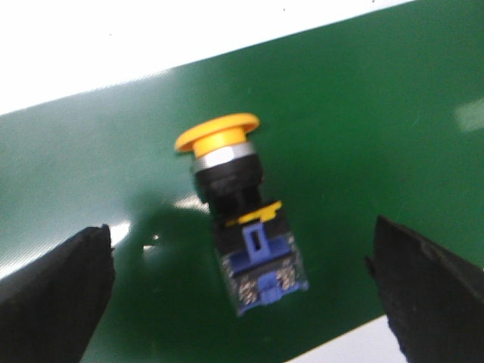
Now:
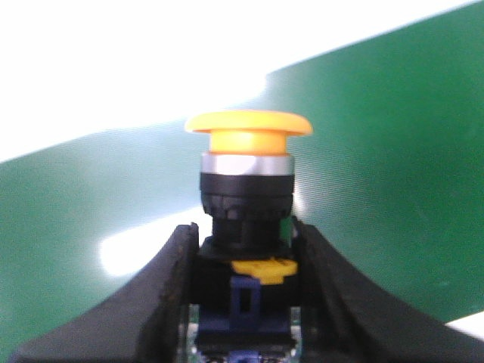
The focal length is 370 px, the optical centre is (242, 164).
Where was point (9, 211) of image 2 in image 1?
out of view
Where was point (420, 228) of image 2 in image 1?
hidden
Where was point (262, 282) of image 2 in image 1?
moved
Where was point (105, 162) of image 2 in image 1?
out of view
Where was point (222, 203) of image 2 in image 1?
moved
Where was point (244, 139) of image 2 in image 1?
moved
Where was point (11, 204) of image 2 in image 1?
out of view
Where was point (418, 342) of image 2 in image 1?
on the gripper
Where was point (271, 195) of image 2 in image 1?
moved
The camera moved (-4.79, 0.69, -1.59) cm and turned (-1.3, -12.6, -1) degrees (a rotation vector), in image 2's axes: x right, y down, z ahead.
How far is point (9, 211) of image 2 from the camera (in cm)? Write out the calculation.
In image 1: out of view, so can't triangulate
Depth ≈ 20.8 cm
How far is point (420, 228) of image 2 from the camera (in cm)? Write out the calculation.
In image 1: hidden, so can't triangulate
Depth ≈ 19.8 cm
